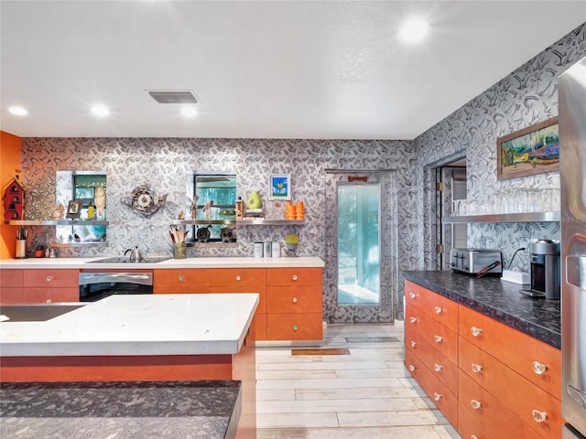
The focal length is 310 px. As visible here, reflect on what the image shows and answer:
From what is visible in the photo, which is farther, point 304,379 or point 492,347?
point 304,379

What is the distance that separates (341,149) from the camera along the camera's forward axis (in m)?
4.21

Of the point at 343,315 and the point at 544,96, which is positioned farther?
the point at 343,315

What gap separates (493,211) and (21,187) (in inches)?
203

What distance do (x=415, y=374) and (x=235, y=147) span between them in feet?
10.6

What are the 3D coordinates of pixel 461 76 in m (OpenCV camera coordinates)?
(1.30, -1.10, 2.42)

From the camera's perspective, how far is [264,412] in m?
2.28

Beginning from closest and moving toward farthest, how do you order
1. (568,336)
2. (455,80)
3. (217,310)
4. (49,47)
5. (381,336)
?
(568,336) → (217,310) → (49,47) → (455,80) → (381,336)

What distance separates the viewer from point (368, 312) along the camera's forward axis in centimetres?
427

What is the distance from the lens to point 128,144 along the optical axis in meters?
4.09

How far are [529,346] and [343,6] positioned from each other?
1864 mm

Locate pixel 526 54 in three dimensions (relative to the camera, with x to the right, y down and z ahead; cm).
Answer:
(156, -110, 210)

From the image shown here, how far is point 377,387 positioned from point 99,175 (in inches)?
164

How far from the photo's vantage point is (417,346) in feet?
8.30

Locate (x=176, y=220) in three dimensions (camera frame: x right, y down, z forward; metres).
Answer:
(-1.50, 0.02, 4.04)

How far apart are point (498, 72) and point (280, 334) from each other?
312 cm

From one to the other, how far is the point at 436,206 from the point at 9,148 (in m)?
5.36

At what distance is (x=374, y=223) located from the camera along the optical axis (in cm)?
432

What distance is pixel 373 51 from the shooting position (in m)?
2.07

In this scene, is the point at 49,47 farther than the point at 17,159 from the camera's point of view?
No

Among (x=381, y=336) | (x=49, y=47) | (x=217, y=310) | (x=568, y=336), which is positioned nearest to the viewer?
(x=568, y=336)

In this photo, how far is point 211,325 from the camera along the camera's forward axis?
123cm

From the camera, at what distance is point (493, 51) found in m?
2.08
